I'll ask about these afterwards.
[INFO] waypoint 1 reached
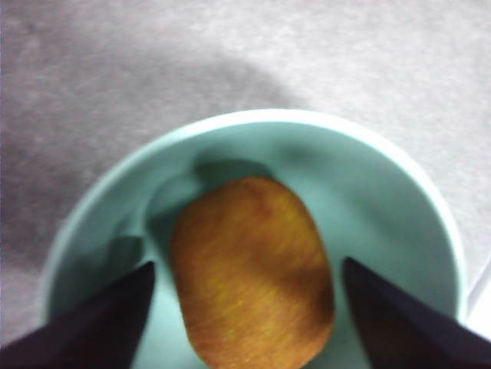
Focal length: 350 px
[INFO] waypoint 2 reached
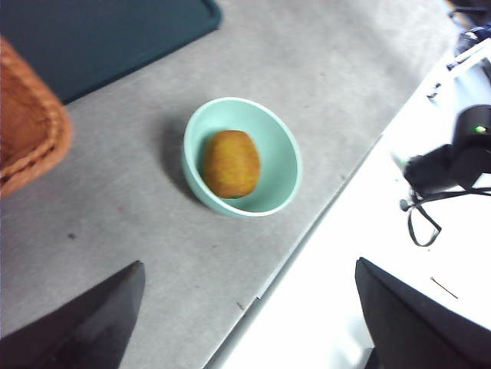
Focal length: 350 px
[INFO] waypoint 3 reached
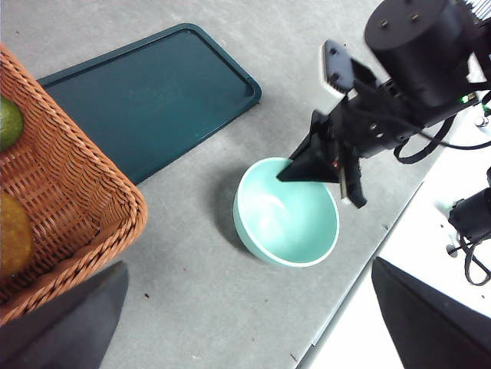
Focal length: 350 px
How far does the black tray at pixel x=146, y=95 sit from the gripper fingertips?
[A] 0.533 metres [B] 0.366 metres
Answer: B
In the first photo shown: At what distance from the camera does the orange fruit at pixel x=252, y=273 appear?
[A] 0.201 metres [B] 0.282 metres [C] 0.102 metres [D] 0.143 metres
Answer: C
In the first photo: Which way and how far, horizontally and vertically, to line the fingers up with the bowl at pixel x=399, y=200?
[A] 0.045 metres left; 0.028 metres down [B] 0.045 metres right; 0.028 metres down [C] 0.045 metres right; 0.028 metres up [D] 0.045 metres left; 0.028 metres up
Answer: C
